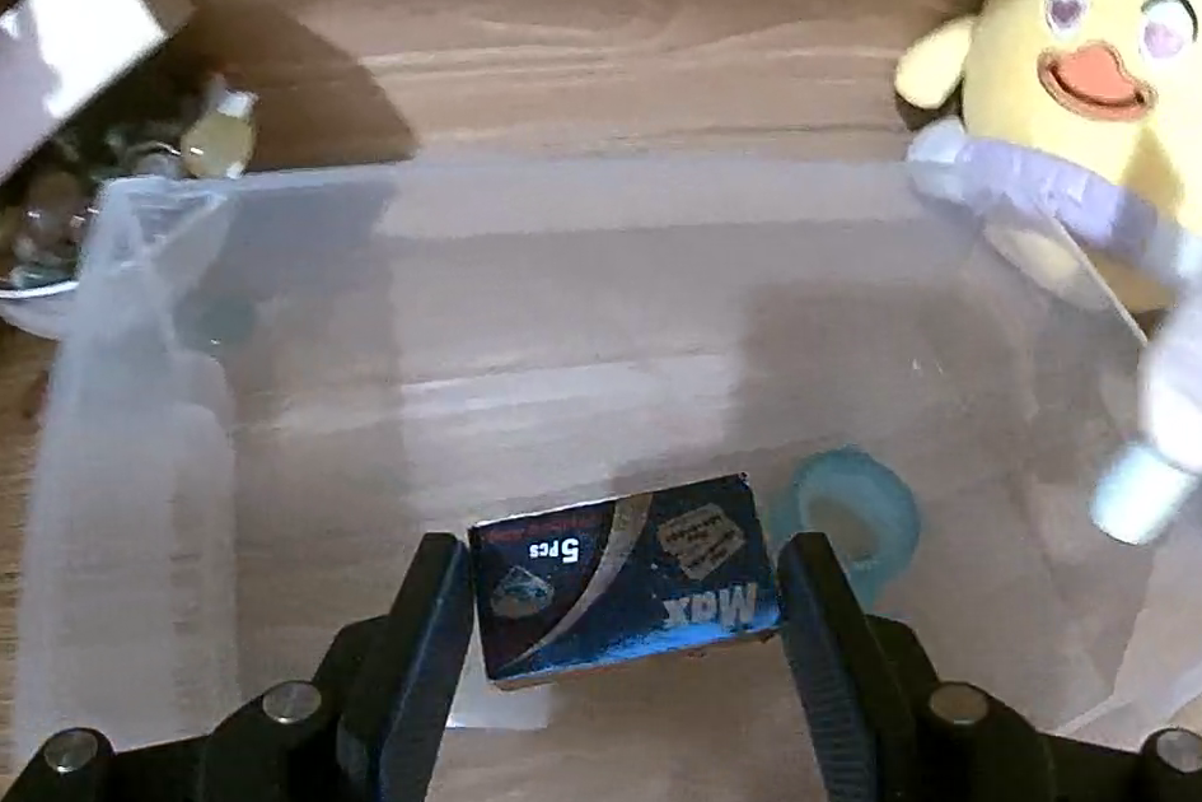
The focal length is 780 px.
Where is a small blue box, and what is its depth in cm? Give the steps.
Pixel: (667, 570)
Opposite edges: (605, 500), (636, 657)
Apparent size = sqrt((636 - 605)^2 + (657 - 500)^2) = 160 px
Actual size: about 2.5 cm
Distance from the camera = focal length * actual size / apparent size = 780 * 2.5 / 160 = 12.2 cm
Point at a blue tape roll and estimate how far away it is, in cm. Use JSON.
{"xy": [851, 479], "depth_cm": 20.2}
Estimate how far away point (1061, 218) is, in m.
0.240
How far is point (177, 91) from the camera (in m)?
0.201
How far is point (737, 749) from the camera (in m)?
0.170
